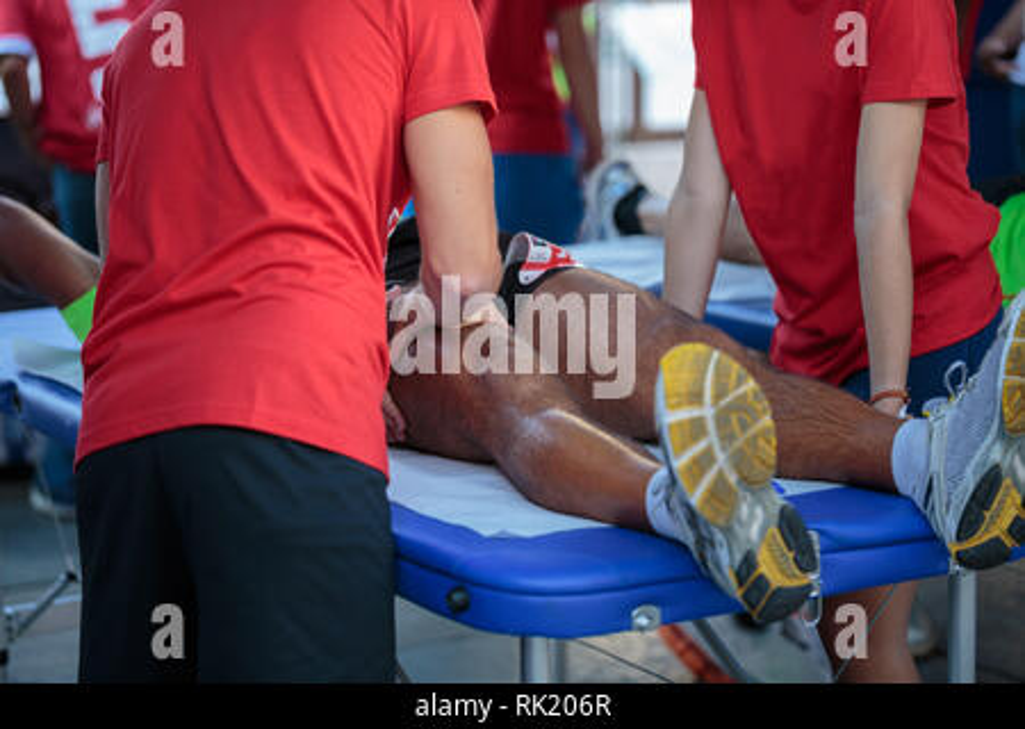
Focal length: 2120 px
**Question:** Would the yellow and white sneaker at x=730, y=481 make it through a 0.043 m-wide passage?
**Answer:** no

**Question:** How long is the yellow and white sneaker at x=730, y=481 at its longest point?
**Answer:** 0.27 m

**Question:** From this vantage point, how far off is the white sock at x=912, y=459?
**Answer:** 2.25 m

